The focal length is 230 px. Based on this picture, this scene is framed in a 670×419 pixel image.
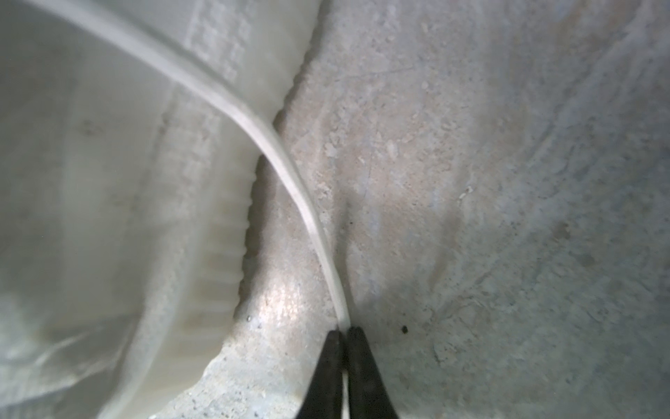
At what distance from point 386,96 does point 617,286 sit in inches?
4.44

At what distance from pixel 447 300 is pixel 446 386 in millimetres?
35

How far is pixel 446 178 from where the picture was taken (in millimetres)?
91

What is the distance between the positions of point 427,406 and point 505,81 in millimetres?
125

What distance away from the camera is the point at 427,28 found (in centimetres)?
8.7

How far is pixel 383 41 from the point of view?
8.8 cm

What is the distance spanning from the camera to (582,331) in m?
0.09

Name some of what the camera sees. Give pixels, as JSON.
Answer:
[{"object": "lace", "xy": [289, 174]}]

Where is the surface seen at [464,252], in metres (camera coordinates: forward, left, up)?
(0.094, -0.049, -0.017)

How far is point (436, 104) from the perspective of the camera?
89 millimetres

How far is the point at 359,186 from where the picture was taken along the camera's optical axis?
0.307 ft

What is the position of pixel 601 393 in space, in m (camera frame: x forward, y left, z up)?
(0.094, -0.104, -0.070)

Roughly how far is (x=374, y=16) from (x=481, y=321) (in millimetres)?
118

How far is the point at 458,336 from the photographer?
3.83 inches

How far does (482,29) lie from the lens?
8.6cm
